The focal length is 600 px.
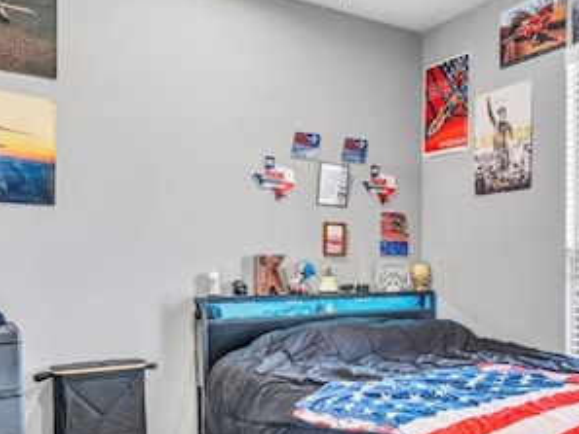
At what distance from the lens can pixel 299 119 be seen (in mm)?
4093

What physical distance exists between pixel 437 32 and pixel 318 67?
0.98m

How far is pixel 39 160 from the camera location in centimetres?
342

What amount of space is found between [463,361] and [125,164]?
7.09ft

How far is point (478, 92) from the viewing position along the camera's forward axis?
402 cm

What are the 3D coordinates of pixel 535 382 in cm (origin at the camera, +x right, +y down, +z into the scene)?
(100, 67, 226)

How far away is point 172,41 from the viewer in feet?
12.4

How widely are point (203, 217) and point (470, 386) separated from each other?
2.04 meters

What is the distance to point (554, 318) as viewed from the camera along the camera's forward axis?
3.32 metres

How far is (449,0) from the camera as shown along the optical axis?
158 inches

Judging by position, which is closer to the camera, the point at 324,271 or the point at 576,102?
the point at 576,102

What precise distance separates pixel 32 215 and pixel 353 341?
5.88 ft

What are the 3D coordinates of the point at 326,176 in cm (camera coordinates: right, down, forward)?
(27, -27, 414)

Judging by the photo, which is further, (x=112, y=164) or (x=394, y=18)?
(x=394, y=18)

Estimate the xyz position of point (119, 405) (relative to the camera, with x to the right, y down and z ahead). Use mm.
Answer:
(-862, 996, 3243)

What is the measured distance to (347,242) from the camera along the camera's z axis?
4.17m

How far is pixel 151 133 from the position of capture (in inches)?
145

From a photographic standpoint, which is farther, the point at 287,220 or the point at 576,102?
the point at 287,220

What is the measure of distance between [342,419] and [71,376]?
1.69 m

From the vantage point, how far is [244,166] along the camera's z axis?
12.9ft

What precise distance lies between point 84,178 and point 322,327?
151 centimetres
